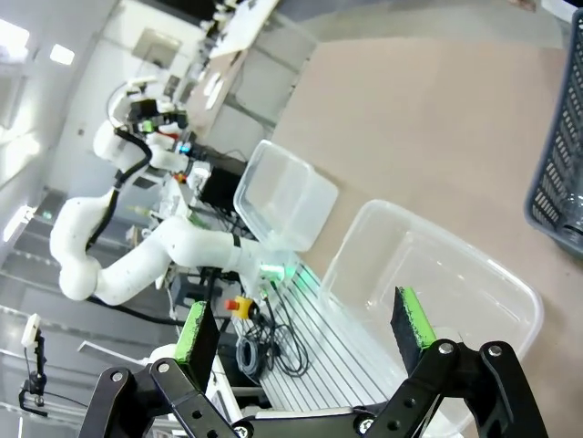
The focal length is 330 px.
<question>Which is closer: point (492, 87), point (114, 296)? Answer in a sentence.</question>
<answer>Point (492, 87) is closer.</answer>
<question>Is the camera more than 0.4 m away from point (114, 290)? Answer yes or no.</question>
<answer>yes</answer>
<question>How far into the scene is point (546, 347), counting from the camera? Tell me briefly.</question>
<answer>Looks like 0.306 m.</answer>
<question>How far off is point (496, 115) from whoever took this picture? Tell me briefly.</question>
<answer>Depth: 0.446 m.</answer>
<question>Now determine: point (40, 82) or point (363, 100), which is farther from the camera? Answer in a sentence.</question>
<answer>Point (40, 82) is further.</answer>
